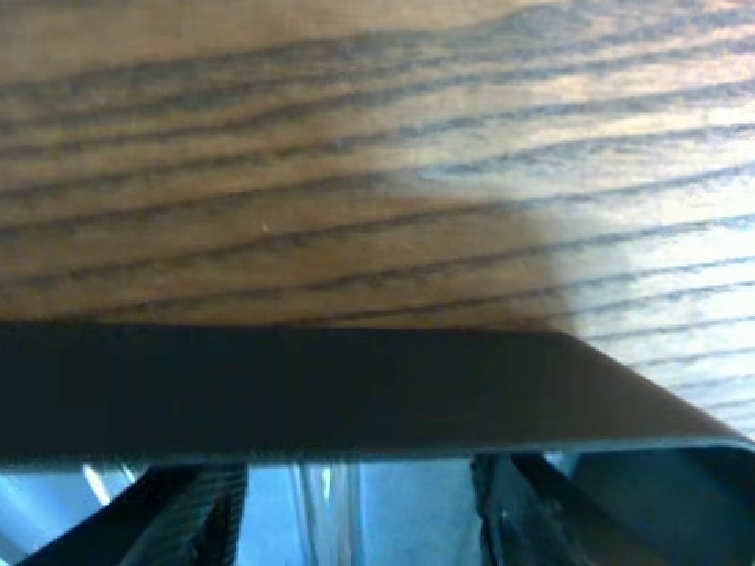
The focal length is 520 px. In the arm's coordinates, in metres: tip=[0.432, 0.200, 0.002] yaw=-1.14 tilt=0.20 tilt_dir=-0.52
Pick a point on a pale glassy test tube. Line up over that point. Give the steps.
Pale glassy test tube: at (327, 503)
Where the gripper would land: (349, 403)
Error right in the image: about -0.005 m
Error up in the image: about -0.028 m
Image right, in the arm's axes = (cos(yaw), sin(yaw)) = (cos(-1.14), sin(-1.14)) = (0.418, -0.909)
Image up, in the arm's axes = (-sin(yaw), cos(yaw)) = (0.909, 0.418)
Move = error right * image right + error up * image up = -0.005 * (0.418, -0.909) + (-0.028) * (0.909, 0.418) = (-0.028, -0.007) m
Target = tip + move = (0.432, 0.200) + (-0.028, -0.007) = (0.404, 0.193) m
Distance to move = sqrt((-0.028)^2 + (-0.007)^2) = 0.029 m
Lined up to begin with (within 0.02 m)? 0.029 >= 0.02, so no
